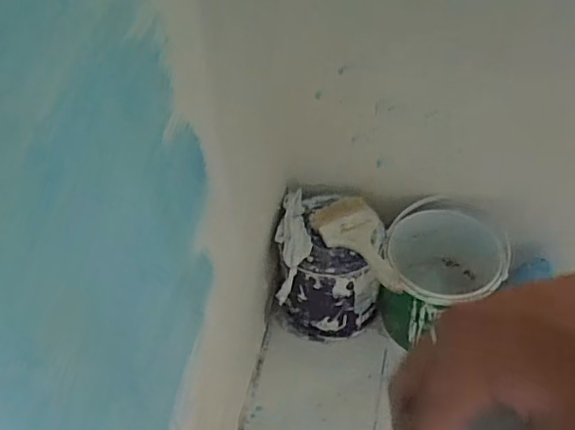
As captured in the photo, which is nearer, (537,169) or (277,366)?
(537,169)

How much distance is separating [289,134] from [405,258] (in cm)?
30.3

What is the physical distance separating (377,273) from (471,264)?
23.4 centimetres

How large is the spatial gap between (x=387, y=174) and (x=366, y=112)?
127 mm

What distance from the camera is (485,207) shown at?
0.890 metres

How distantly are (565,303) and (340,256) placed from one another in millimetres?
628

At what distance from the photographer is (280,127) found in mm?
886

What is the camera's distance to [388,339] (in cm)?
94.3

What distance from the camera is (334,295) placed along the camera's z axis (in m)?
0.872

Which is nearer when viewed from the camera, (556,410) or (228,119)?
(556,410)

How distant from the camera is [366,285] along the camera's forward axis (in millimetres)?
897

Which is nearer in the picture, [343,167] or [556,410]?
[556,410]

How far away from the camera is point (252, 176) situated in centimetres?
97.2

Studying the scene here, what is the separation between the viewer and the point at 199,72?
0.849 m

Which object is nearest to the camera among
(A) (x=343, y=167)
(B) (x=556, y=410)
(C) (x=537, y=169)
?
(B) (x=556, y=410)

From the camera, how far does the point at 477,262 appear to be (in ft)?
3.142

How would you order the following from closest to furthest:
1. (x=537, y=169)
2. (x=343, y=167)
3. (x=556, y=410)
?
(x=556, y=410), (x=537, y=169), (x=343, y=167)

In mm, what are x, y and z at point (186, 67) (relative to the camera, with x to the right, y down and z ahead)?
(-157, -228, 847)

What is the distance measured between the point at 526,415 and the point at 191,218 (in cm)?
38.8

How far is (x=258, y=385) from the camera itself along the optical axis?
0.903 meters

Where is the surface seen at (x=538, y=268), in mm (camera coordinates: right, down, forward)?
(434, 92, 944)

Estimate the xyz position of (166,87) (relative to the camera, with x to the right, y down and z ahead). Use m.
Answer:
(-0.094, -0.099, 0.423)

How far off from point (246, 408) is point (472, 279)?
0.454 meters
